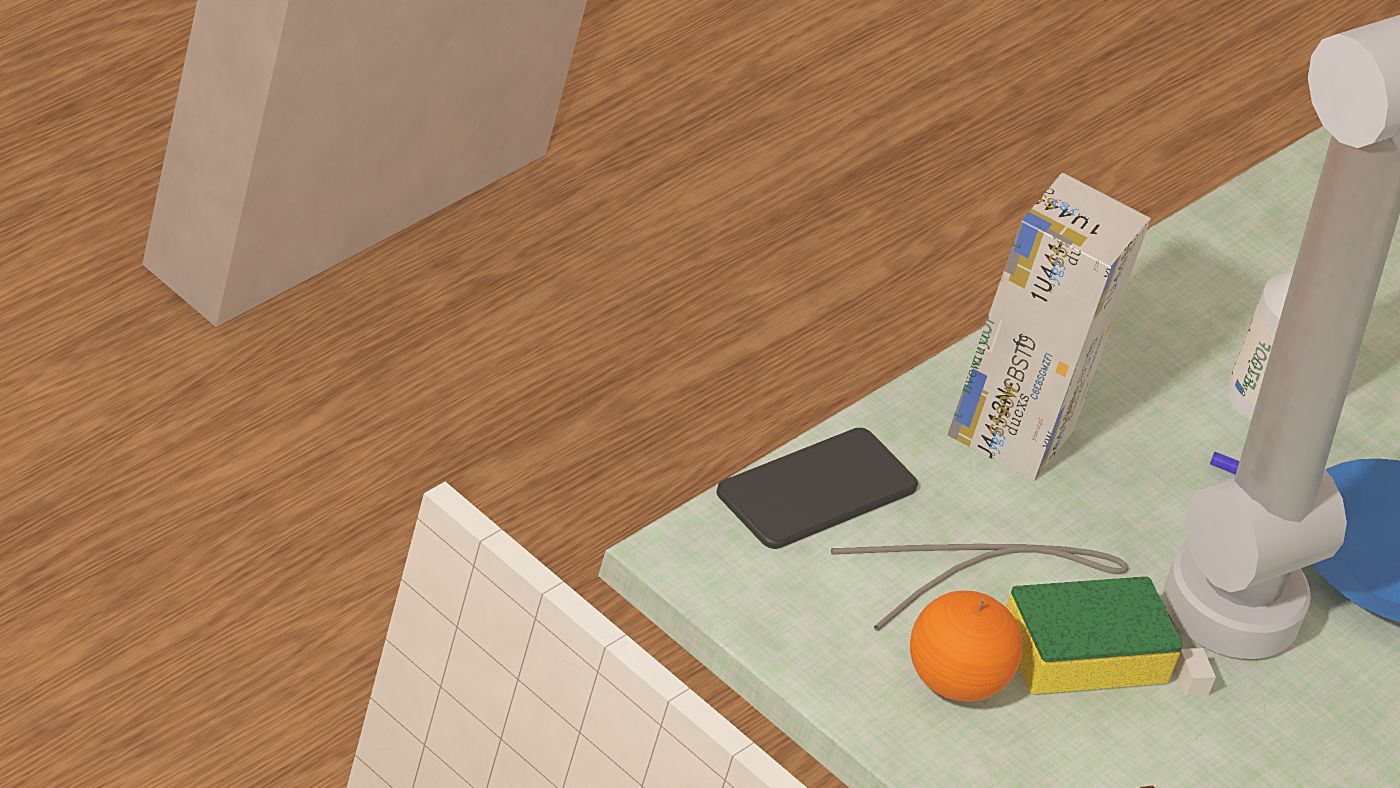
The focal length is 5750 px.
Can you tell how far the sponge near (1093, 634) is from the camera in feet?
approximately 13.3 ft
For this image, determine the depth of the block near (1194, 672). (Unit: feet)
approximately 13.3 ft
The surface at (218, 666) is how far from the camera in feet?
approximately 16.9 ft
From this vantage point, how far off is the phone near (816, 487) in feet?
approximately 13.6 ft
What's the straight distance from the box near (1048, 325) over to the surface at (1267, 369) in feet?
approximately 0.6 ft
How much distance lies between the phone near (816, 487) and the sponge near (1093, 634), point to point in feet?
approximately 0.8 ft
